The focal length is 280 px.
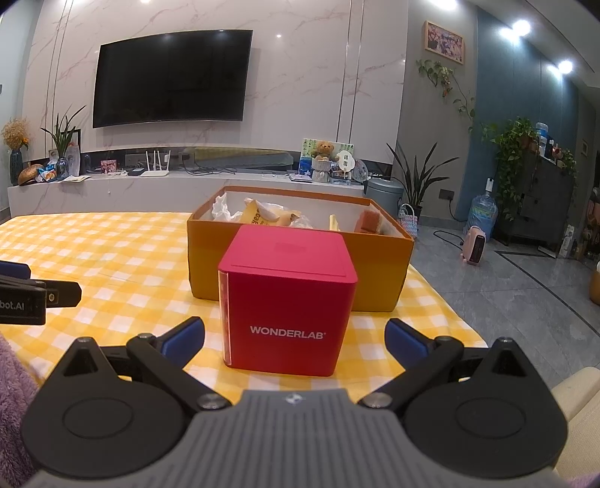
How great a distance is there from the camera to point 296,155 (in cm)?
188.0

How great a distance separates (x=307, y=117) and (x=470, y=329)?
1.777m

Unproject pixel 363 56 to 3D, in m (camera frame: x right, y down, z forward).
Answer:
(0.472, -1.393, 1.598)

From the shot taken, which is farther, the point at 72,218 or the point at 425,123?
the point at 425,123

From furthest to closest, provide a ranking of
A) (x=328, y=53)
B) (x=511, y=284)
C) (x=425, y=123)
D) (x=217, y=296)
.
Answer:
(x=425, y=123) → (x=328, y=53) → (x=511, y=284) → (x=217, y=296)

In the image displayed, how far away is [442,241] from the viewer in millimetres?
1890

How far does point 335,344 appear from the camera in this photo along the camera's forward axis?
23.2cm

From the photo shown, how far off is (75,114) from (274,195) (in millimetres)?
2109

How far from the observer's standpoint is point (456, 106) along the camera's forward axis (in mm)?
1760

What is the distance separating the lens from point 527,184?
1.742 metres

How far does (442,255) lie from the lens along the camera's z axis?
1625 mm

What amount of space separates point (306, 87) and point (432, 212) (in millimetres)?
1408

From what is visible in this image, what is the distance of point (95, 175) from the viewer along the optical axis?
1.623 metres

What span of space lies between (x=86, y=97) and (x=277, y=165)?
1650 millimetres

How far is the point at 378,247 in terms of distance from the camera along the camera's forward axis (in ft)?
1.073

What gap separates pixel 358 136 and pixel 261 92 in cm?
74.2

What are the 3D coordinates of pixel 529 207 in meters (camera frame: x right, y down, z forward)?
(2.053, -0.405, 1.819)

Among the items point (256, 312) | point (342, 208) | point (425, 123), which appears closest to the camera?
point (256, 312)

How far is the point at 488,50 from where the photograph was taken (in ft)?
5.032

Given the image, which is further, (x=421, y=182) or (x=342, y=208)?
(x=421, y=182)

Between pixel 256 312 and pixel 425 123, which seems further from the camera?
pixel 425 123

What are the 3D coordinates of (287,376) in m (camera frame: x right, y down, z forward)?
(-0.009, 0.117, 0.250)

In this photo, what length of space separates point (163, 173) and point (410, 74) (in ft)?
6.289
